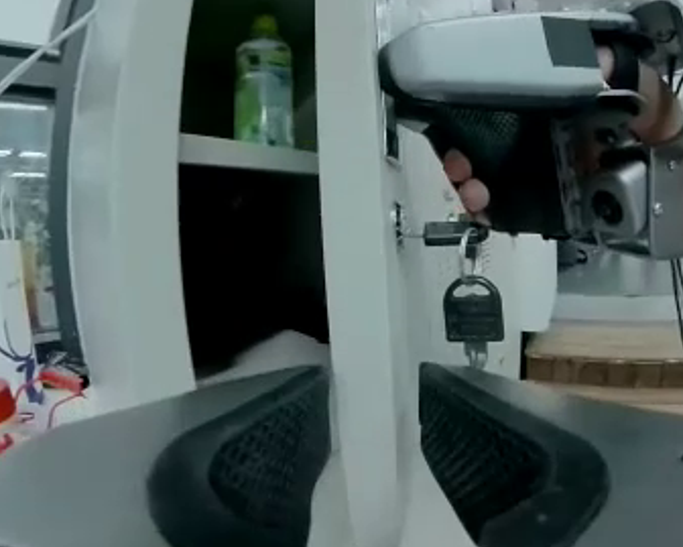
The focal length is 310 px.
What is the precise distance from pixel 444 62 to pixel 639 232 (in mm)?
110

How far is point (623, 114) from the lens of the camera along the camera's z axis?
0.280 ft

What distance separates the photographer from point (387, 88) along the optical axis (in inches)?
3.43

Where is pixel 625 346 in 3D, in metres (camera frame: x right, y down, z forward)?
(0.924, 0.287, 0.783)

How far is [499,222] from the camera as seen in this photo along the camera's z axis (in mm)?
139

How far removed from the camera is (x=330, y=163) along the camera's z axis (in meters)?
0.10

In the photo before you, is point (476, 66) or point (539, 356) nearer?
point (476, 66)

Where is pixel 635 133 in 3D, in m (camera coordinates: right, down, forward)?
(0.131, -0.058, 0.091)

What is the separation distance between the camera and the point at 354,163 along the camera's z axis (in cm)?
9.7

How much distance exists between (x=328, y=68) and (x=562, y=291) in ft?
4.66

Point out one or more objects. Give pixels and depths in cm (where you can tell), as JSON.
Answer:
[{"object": "key", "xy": [446, 234]}, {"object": "green bottle", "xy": [263, 82], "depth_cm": 31.3}]

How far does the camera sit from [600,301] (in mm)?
1013

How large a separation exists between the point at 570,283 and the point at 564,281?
35 millimetres

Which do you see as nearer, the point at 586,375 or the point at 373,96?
the point at 373,96

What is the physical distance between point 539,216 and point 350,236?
10.1 centimetres

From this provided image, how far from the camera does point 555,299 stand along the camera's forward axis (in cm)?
113.2

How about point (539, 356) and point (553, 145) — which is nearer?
point (553, 145)

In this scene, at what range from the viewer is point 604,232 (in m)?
0.11
